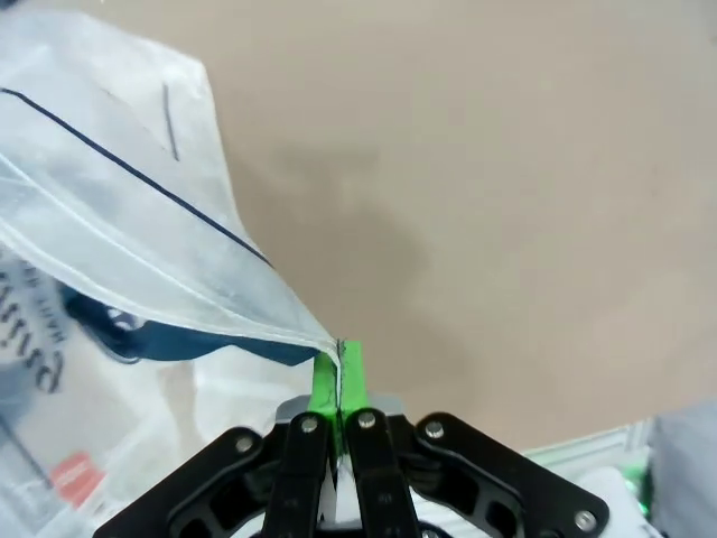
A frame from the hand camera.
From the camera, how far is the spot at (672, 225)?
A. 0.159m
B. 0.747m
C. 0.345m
C
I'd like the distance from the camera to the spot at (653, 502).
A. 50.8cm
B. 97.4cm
A
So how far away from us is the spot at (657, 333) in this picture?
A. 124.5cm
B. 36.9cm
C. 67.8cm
B
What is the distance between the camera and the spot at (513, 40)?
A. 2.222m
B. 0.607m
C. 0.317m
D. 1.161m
C
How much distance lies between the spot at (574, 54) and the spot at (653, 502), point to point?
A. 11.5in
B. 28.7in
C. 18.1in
B
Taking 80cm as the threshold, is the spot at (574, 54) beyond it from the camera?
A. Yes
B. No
B
